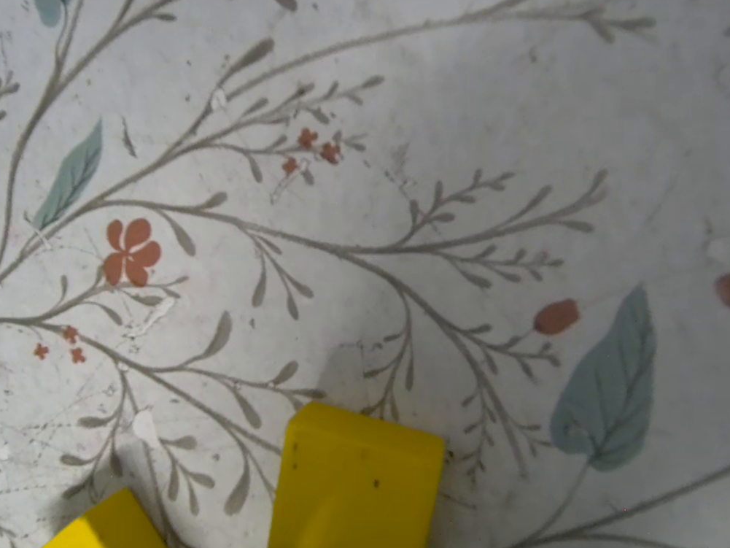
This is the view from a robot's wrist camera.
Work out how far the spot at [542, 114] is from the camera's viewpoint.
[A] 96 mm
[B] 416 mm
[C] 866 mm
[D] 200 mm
[A]
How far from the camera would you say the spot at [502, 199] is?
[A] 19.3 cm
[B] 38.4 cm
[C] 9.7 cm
[C]
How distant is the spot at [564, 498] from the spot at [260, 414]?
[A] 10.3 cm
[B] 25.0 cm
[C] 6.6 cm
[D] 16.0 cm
[C]
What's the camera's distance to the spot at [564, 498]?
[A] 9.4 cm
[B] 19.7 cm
[A]
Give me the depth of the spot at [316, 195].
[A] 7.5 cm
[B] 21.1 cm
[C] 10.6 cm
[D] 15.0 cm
[C]
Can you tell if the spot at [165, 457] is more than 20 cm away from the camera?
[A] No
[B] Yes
[A]
